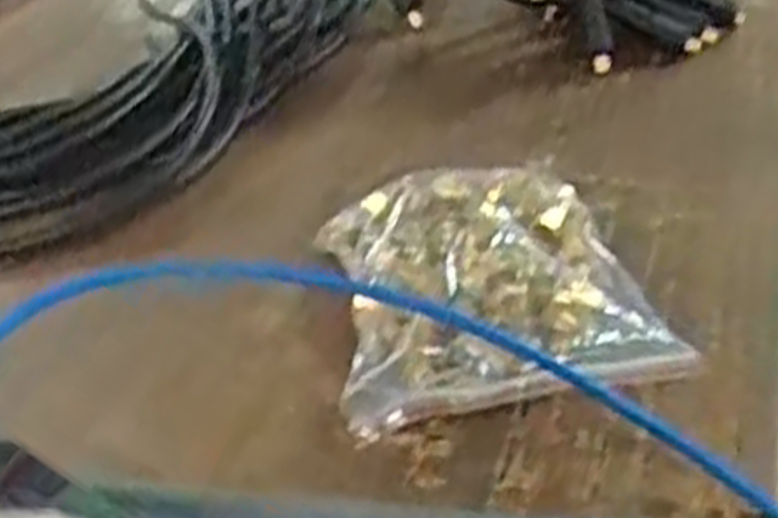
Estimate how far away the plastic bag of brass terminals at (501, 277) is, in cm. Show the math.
Opposite edges: (341, 414), (692, 345)
Physical size ≈ 21.6 cm
Apparent size = sqrt((692 - 341)^2 + (414 - 345)^2) = 358 px
Focal length ≈ 1300 px
Depth = focal length * physical size / apparent size = 1300 * 21.6 / 358 = 78.4 cm
